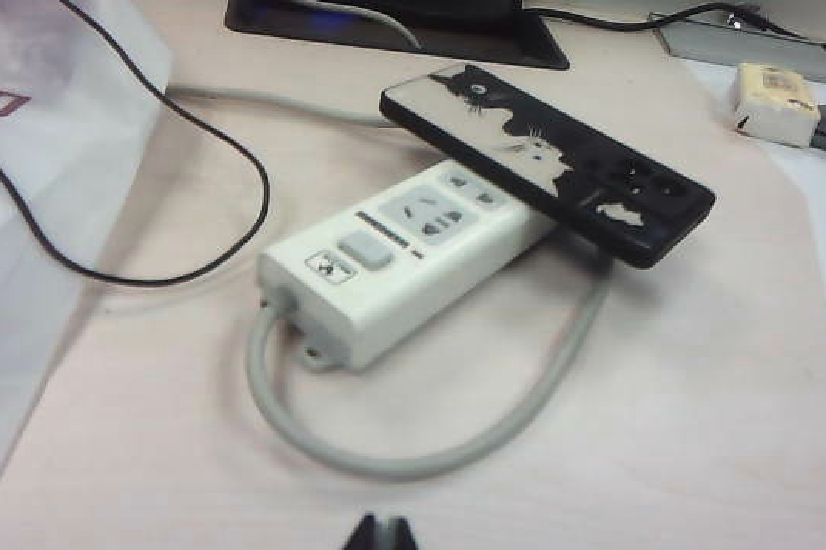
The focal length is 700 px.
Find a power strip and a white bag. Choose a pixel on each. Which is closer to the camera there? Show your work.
Power strip: at (369, 273), depth ≈ 27.6 cm
White bag: at (40, 91), depth ≈ 33.7 cm
Compare the depths: 27.6 < 33.7
Closer: power strip
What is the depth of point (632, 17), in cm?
68.7
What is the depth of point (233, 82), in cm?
44.5
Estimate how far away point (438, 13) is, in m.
0.60
